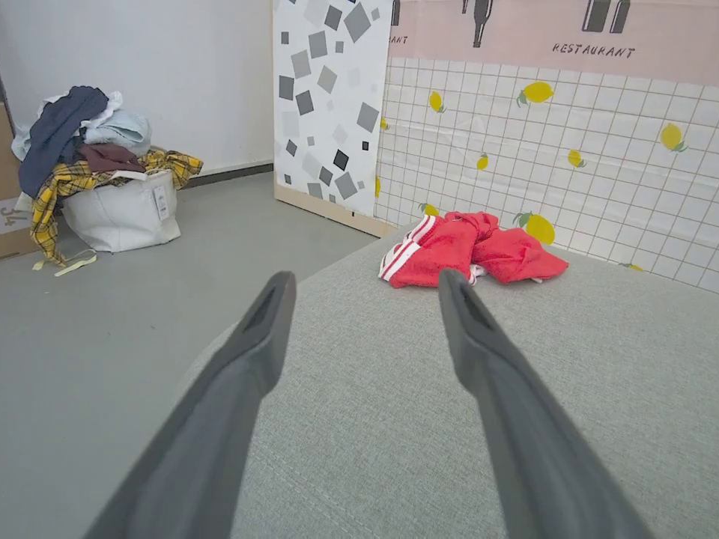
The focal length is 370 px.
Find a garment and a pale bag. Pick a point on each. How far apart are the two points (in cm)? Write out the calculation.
Garment: pixel (83, 103), depth ≈ 105.7 cm
Pale bag: pixel (120, 215), depth ≈ 115.3 cm
Gap across the image ≈ 32.9 cm
Depth gap = 115.3 - 105.7 = 9.6 cm
Straight-line distance = √(gap across the image² + depth gap²) = √(32.9² + 9.6²) = 34.3 cm
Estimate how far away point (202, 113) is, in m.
1.680
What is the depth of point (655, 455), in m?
0.242
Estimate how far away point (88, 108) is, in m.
1.062
